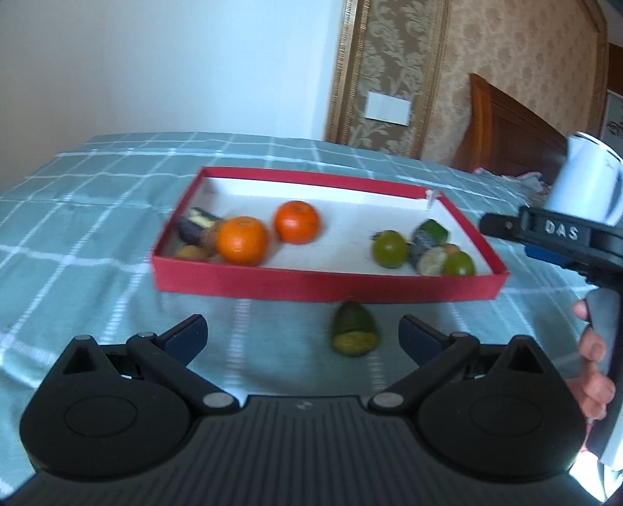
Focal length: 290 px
- viewer distance to the red box located at [323, 290]: 20.3 centimetres.
- more remote of the spot at pixel [470, 444] and the spot at pixel [375, 10]: The spot at pixel [375, 10].
- farthest of the spot at pixel [62, 334] and the spot at pixel [366, 68]: The spot at pixel [366, 68].
- the spot at pixel [366, 68] to the red box located at [323, 290] straight line: 80.1 centimetres.
- camera range to the spot at pixel [389, 58]: 74.1 centimetres.
- depth reading for the spot at pixel [247, 323]: 19.0 centimetres.
- the spot at pixel [124, 383] distance from lens: 5.8 centimetres.
